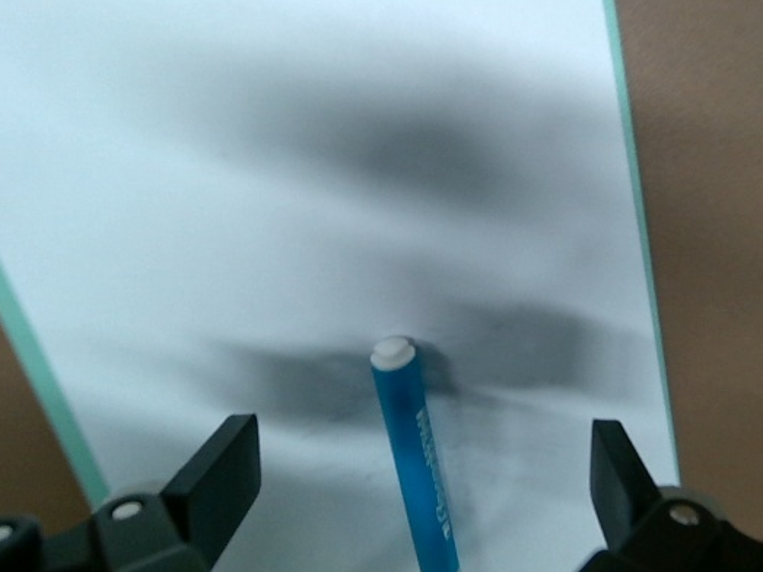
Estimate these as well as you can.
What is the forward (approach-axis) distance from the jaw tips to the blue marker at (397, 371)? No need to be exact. about 2 cm
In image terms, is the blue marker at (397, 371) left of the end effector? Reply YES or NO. YES
